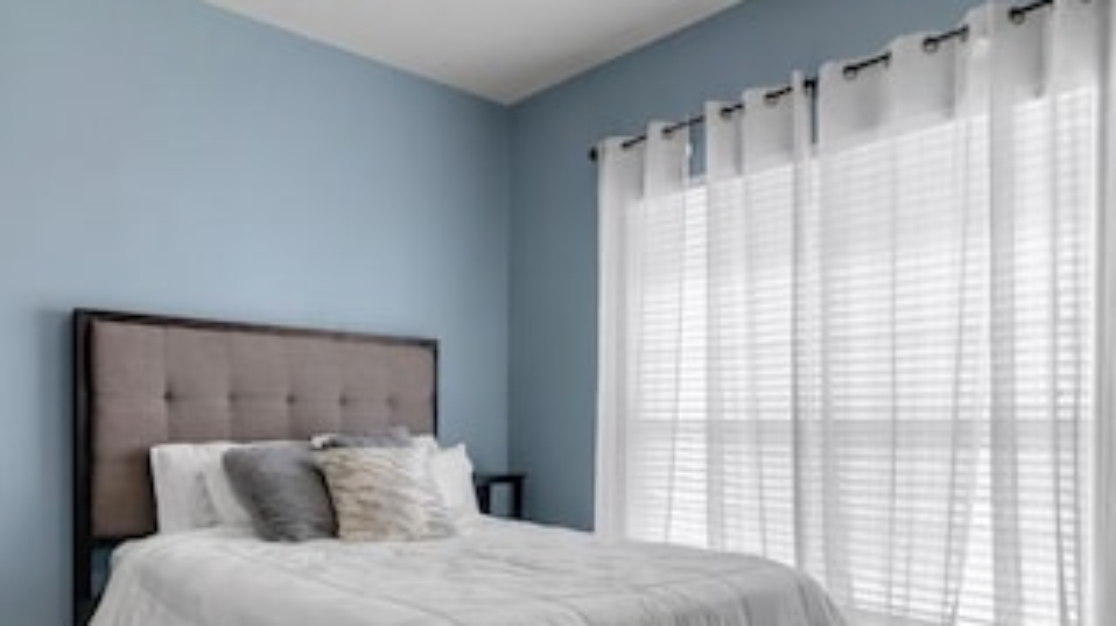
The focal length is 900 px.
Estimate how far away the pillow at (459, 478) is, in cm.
362.5
